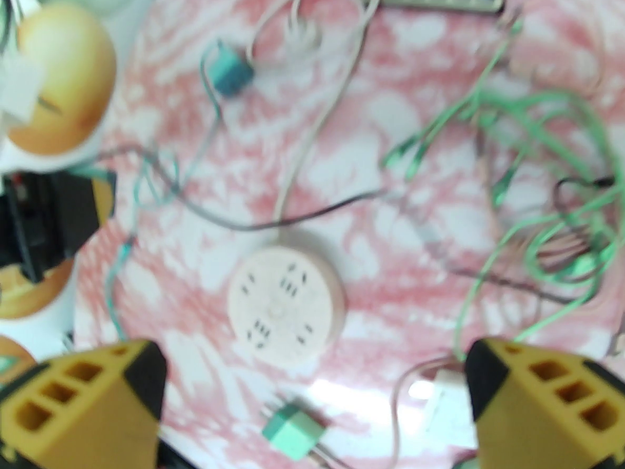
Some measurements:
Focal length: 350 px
Before grasping the socket, does the gripper need to go left? Yes or no? yes
Would the socket remain out ahead of the end effector after it moves 30 cm forward? Yes or no? no
